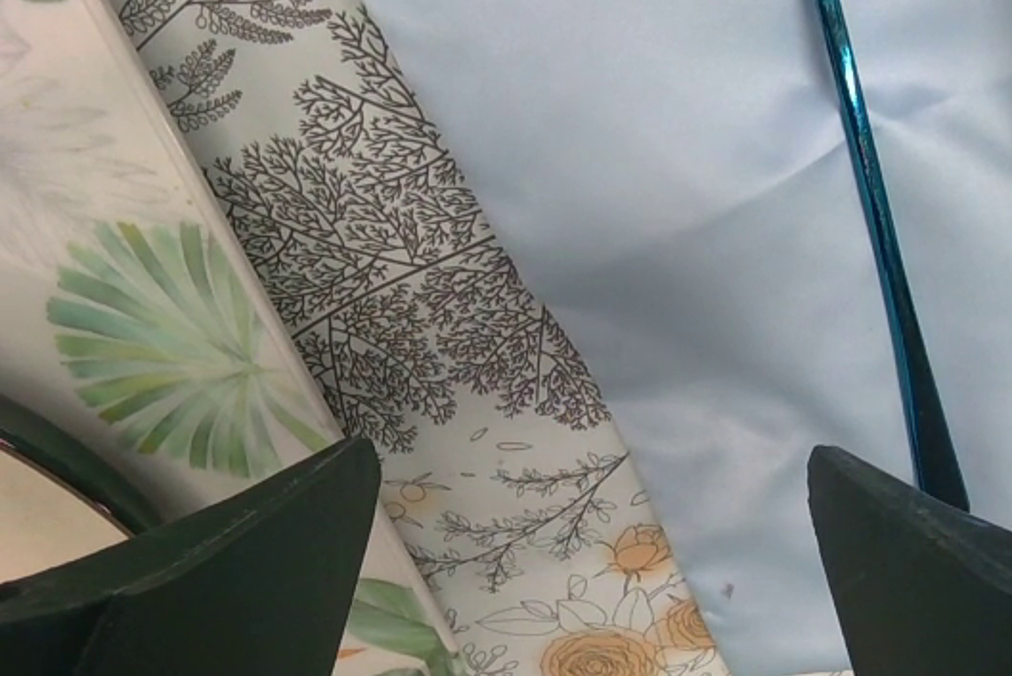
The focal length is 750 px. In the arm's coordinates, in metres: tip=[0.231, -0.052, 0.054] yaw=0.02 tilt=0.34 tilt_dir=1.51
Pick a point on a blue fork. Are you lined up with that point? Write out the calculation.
Blue fork: pixel (938, 472)
Where the gripper would land: (588, 370)
Gap right in the image ~ 0.089 m
Gap up in the image ~ -0.029 m
Image right, in the arm's axes = (cos(yaw), sin(yaw)) = (cos(0.02), sin(0.02)) = (1.000, 0.020)
Image up, in the arm's axes = (-sin(yaw), cos(yaw)) = (-0.020, 1.000)
Move = gap right * image right + gap up * image up = 0.089 * (1.000, 0.020) + (-0.029) * (-0.020, 1.000) = (0.090, -0.027) m
Goal = tip + move = (0.231, -0.052) + (0.090, -0.027) = (0.321, -0.079) m
Length of the move = sqrt(0.090**2 + (-0.027)**2) = 0.094 m
Lined up (within 0.02 m)? 0.094 >= 0.02, so no
